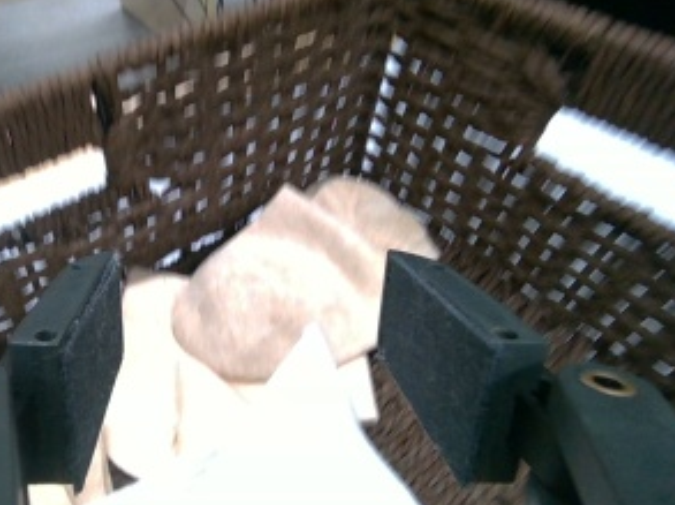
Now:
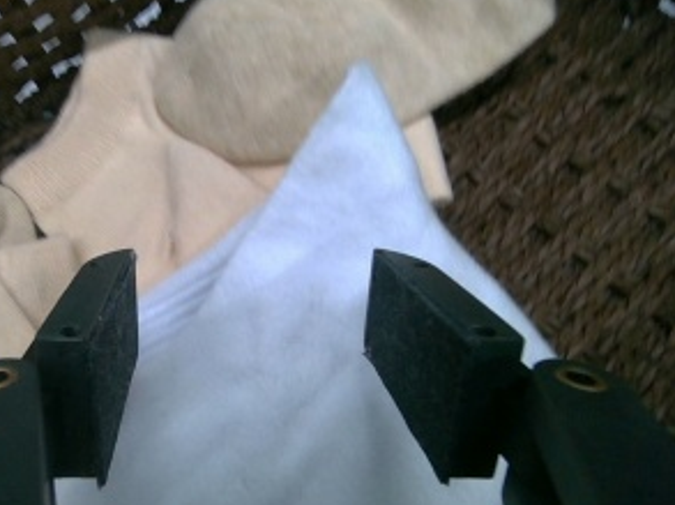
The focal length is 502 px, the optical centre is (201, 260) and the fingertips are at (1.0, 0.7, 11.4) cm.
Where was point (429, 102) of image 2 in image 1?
[364, 346]
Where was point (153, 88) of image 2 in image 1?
[171, 318]
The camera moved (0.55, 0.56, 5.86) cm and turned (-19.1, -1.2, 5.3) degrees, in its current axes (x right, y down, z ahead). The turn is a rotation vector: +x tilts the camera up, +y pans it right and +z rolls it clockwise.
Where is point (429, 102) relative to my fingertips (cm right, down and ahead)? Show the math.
Same point in image 1: (364, 346)
Lens distortion: small
With the camera's turn undone = (364, 346) rotated by (19.1, 1.2, -5.3) degrees = (376, 161)
Parallax in y = 161 - 102 = 59 px
Pixels from centre = 161 - 260 = -99 px
Depth = (focal length * move down - pixels from centre * move ahead) / parallax = (502 * 0.56 - (-99) * 5.86) / 59 = (281.12 - (-580.14)) / 59 = 861.26 / 59 = 14.6 cm
Right of the camera = (x - centre x) * depth / focal length = (429 - 201) * 14.6 / 502 = 6.6 cm
Down from the camera = (y - centre y) * depth / focal length = (102 - 260) * 14.6 / 502 = -4.6 cm
From the fingertips = (right, down, depth) - fingertips = (6.6, -4.6, 14.6) - (1.0, 0.7, 11.4) = (5.6, -5.3, 3.2) cm
Is that point where the fingertips would close? no
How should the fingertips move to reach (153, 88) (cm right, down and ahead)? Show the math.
Same point in image 1: (171, 318)
Lens distortion: small
With the camera's turn undone = (171, 318) rotated by (19.1, 1.2, -5.3) degrees = (179, 151)
Parallax in y = 151 - 88 = 63 px
Pixels from centre = 151 - 260 = -109 px
Depth = (focal length * move down - pixels from centre * move ahead) / parallax = (502 * 0.56 - (-109) * 5.86) / 63 = (281.12 - (-638.74)) / 63 = 919.86 / 63 = 14.6 cm
Right of the camera = (x - centre x) * depth / focal length = (153 - 201) * 14.6 / 502 = -1.4 cm
Down from the camera = (y - centre y) * depth / focal length = (88 - 260) * 14.6 / 502 = -5.0 cm
From the fingertips = (right, down, depth) - fingertips = (-1.4, -5.0, 14.6) - (1.0, 0.7, 11.4) = (-2.4, -5.7, 3.2) cm
Is that point where the fingertips would close? no
